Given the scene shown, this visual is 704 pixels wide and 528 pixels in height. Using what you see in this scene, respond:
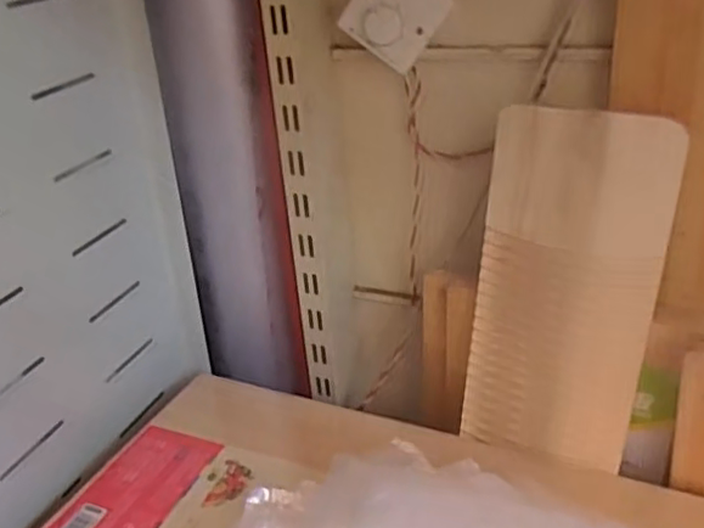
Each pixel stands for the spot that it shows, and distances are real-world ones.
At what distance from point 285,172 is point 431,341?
248mm

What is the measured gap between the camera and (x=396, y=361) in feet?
2.83

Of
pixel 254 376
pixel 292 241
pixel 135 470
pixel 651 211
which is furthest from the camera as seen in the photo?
pixel 254 376

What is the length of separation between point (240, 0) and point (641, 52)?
0.38m

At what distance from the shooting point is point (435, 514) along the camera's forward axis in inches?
19.17

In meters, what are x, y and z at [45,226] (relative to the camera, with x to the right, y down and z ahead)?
(-0.295, -0.036, 0.680)

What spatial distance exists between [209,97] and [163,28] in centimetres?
8.9

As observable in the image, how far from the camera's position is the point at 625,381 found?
0.67 m

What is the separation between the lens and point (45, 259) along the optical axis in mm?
685

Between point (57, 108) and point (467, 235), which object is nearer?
point (57, 108)

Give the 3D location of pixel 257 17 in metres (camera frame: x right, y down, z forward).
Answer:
(-0.095, -0.246, 0.715)

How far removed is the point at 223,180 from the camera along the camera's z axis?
0.85 metres

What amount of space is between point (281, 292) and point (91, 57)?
0.34m

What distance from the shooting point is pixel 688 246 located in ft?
2.23

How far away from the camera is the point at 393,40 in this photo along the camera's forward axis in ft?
2.26

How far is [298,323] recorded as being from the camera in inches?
34.76

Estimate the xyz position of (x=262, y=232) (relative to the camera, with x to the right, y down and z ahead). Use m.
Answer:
(-0.108, -0.037, 0.857)

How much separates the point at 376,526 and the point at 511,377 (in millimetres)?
275

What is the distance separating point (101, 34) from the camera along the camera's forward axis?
707mm

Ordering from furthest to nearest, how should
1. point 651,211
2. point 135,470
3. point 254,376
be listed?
point 254,376
point 135,470
point 651,211

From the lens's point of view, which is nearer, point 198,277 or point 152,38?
point 152,38

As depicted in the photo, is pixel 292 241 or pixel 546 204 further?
pixel 292 241

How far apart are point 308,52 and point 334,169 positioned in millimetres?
149
